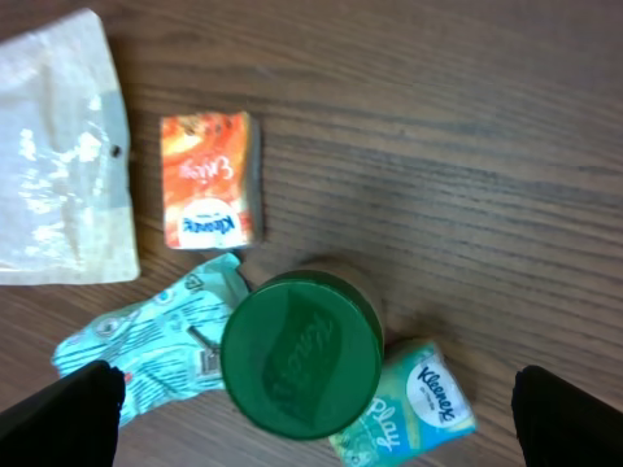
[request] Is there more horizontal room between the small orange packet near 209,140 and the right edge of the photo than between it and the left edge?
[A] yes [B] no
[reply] A
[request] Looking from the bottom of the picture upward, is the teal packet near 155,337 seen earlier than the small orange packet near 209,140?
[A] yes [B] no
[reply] A
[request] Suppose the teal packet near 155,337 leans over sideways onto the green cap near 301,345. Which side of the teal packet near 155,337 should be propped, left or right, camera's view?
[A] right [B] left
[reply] A
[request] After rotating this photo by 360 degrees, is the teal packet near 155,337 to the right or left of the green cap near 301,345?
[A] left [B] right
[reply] A
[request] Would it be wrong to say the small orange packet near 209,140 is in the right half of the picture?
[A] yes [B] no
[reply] A
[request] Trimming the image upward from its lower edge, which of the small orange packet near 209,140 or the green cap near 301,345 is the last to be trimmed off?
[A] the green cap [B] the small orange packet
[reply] B
